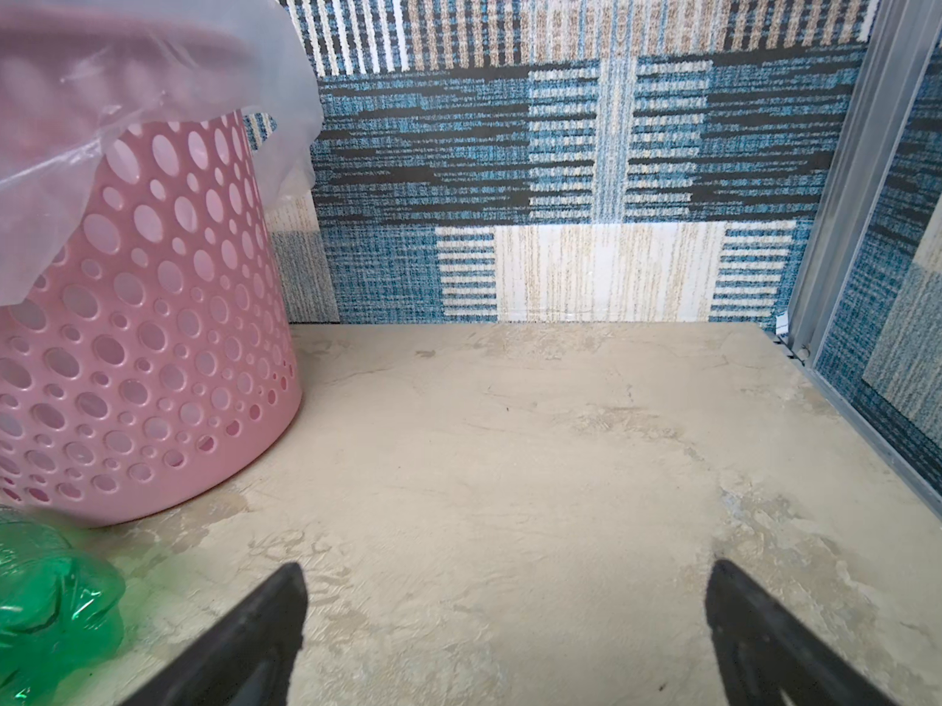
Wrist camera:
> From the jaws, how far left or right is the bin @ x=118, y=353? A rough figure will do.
left by 22 cm
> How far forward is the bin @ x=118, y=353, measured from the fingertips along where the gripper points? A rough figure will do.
15 cm
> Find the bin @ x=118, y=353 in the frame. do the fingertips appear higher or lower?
lower
